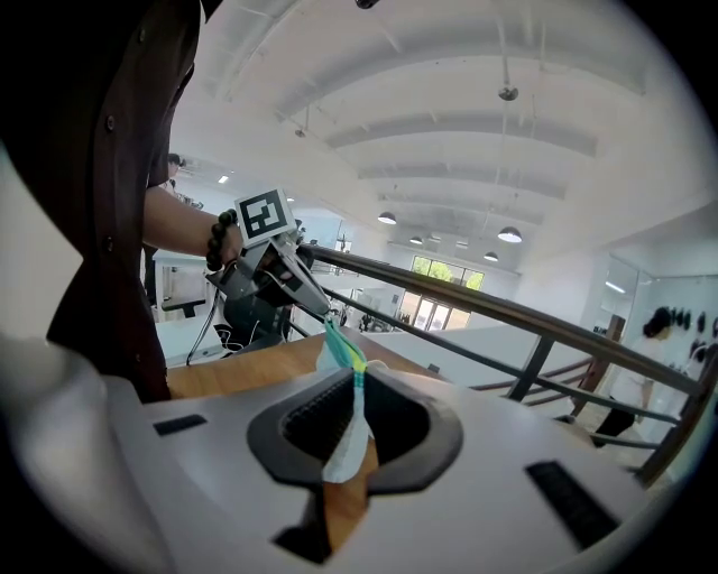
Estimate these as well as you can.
<question>Camera-to-spot at (468, 230) range? Round it.</question>
<answer>~18 ft</answer>
<question>Need to know if the spot at (295, 181) is further from the camera than the spot at (481, 165). Reply YES or NO.</question>
<answer>YES</answer>
<question>What is the depth value of the spot at (309, 135)? Round it.</question>
<answer>~10 ft</answer>
<question>From where the camera is, is the spot at (267, 332) the more distant one compared to the spot at (229, 244)? Reply YES or NO.</question>
<answer>YES</answer>
<question>Compute the depth of the spot at (471, 169) in camera coordinates. Round it.</question>
<answer>~10 ft</answer>
<question>Give the 3D distance separating the spot at (295, 181) and the spot at (468, 230). Round it.</question>
<answer>~19 ft</answer>
